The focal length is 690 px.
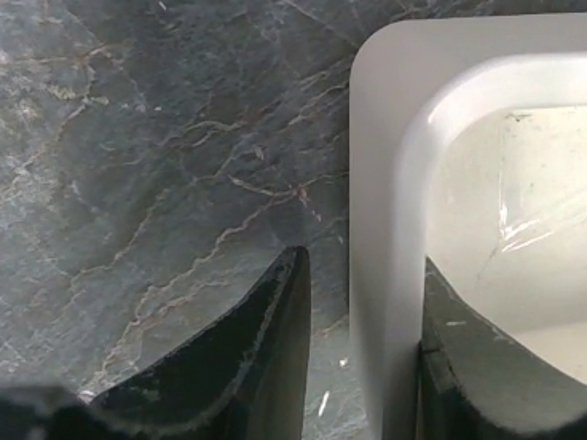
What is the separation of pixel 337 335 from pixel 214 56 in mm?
75

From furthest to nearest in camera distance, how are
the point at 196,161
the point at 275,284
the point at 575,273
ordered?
the point at 575,273 → the point at 196,161 → the point at 275,284

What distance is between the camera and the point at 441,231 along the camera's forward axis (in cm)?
15.4

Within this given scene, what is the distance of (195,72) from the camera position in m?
0.136

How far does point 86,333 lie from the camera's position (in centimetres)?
15.8

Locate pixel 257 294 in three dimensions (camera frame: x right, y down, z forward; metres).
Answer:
(-0.006, 0.012, 0.115)

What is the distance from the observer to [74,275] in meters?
0.151

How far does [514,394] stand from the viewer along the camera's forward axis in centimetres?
7.3

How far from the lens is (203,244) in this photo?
0.502 ft

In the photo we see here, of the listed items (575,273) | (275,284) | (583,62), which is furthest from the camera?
(575,273)

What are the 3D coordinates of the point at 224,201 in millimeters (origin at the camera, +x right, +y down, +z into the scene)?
(-14, -4, 150)

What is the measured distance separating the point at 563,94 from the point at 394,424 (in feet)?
0.182

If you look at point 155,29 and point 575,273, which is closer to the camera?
point 155,29

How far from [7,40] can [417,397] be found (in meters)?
0.095

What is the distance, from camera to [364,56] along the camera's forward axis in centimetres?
13.5

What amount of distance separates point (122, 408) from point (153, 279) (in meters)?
0.084

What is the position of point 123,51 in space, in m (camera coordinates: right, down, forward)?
(-0.032, -0.032, 0.132)

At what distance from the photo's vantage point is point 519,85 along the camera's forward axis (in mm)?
80

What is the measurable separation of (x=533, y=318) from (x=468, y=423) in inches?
4.75

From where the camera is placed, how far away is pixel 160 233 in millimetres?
150

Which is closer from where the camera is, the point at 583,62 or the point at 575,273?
the point at 583,62

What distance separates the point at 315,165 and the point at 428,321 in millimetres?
58

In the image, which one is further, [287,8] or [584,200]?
[584,200]
